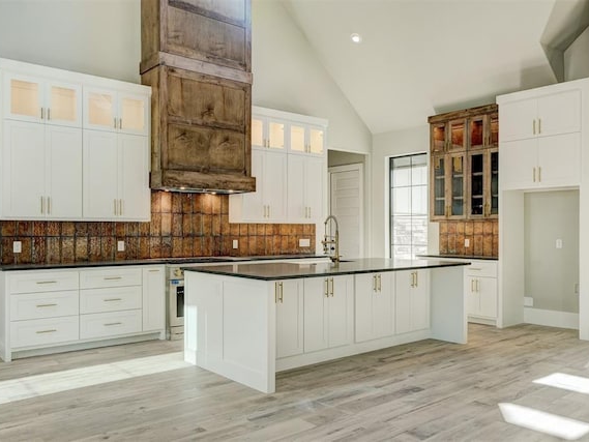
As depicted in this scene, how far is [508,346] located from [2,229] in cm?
535

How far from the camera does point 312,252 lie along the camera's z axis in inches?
316

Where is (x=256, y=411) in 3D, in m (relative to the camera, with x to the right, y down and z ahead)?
(-0.25, 1.25, 3.45)

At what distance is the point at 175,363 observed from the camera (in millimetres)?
4743

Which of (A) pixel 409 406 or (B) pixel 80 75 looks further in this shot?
(B) pixel 80 75

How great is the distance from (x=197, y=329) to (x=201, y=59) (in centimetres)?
320

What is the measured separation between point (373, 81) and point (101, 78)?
13.3 ft

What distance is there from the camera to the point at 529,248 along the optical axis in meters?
6.88

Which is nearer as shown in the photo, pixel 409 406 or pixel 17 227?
pixel 409 406

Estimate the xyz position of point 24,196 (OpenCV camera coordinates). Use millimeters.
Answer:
(-2648, -244, 5158)

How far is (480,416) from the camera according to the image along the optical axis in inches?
132

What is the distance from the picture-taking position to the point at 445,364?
4642 mm

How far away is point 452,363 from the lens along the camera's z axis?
4.68 metres

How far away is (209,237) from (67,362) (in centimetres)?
254

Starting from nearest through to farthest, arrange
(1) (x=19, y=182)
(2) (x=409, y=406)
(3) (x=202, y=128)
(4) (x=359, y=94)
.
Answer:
(2) (x=409, y=406) < (1) (x=19, y=182) < (3) (x=202, y=128) < (4) (x=359, y=94)

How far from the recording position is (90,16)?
19.5 feet

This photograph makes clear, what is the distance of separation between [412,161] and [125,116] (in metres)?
4.61

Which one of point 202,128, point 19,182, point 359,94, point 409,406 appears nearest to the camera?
point 409,406

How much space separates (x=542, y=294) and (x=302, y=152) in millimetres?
3725

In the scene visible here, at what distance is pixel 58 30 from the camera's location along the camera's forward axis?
571 centimetres

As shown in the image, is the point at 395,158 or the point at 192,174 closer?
the point at 192,174

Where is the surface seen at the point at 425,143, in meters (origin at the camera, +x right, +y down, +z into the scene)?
(2.06, -1.22, 8.17)

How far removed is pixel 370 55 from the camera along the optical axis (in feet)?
24.7
